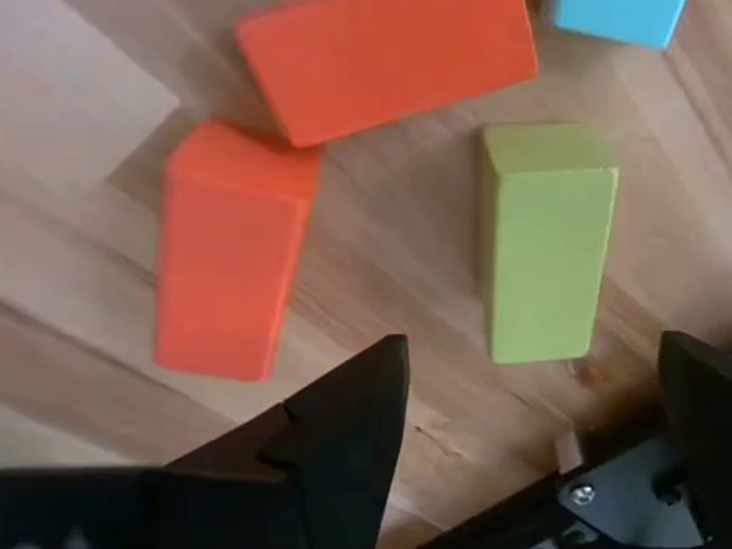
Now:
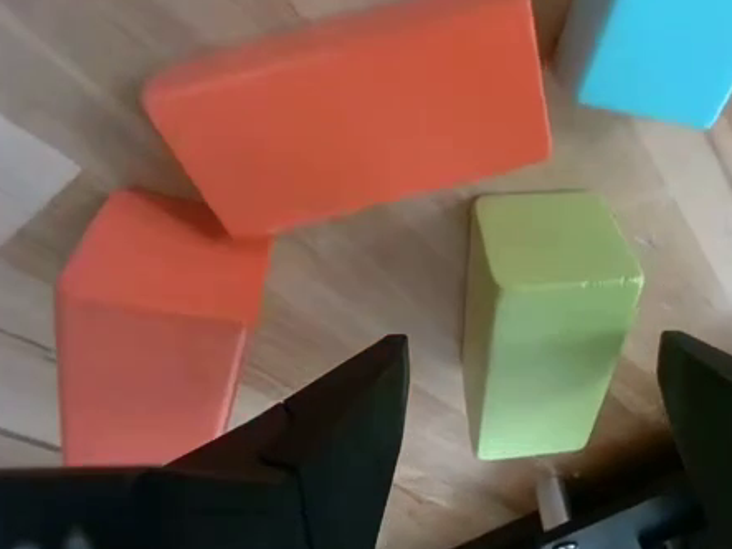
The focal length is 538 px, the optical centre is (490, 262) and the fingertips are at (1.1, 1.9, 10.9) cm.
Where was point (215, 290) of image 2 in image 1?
[280, 180]
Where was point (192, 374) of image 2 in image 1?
[261, 251]
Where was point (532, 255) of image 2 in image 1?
[527, 154]
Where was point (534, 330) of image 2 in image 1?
[531, 217]
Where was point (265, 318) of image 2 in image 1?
[312, 236]
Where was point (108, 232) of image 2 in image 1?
[201, 140]
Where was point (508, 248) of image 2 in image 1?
[507, 151]
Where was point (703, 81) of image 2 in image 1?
[652, 4]
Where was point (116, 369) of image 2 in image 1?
[207, 243]
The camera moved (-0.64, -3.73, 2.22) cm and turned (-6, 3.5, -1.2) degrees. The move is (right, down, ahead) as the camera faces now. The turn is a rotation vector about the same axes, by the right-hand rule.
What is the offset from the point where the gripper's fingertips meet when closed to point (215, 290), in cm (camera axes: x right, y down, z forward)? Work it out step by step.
Same point in image 1: (280, 180)
Lens distortion: small
Corrected for the turn = (280, 180) rotated by (6, -3.5, 1.2) degrees = (238, 113)
Disparity in y = 113 − 290 = -177 px
Pixels from centre = 113 − 262 = -149 px
Depth = (focal length × move down − pixels from centre × move ahead) / disparity = (538 × (-3.73) − (-149) × 2.22) / (-177) = (-2006.74 − (-330.78)) / (-177) = -1675.96 / (-177) = 9.5 cm
Right of the camera = (x − centre x) × depth / focal length = (215 − 490) × 9.5 / 538 = -4.9 cm
Down from the camera = (y − centre y) × depth / focal length = (290 − 262) × 9.5 / 538 = 0.5 cm
Offset = (right, down, depth) − fingertips = (-4.9, 0.5, 9.5) − (1.1, 1.9, 10.9) = (-6.0, -1.4, -1.4) cm
Is that point where the fingertips would close? no
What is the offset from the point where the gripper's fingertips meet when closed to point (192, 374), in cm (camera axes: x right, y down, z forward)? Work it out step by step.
Same point in image 1: (261, 251)
Lens distortion: small
Corrected for the turn = (261, 251) rotated by (6, -3.5, 1.2) degrees = (220, 188)
Disparity in y = 188 − 374 = -186 px
Pixels from centre = 188 − 262 = -74 px
Depth = (focal length × move down − pixels from centre × move ahead) / disparity = (538 × (-3.73) − (-74) × 2.22) / (-186) = (-2006.74 − (-164.28)) / (-186) = -1842.46 / (-186) = 9.9 cm
Right of the camera = (x − centre x) × depth / focal length = (192 − 490) × 9.9 / 538 = -5.5 cm
Down from the camera = (y − centre y) × depth / focal length = (374 − 262) × 9.9 / 538 = 2.1 cm
Offset = (right, down, depth) − fingertips = (-5.5, 2.1, 9.9) − (1.1, 1.9, 10.9) = (-6.6, 0.2, -1.0) cm
Is that point where the fingertips would close? no
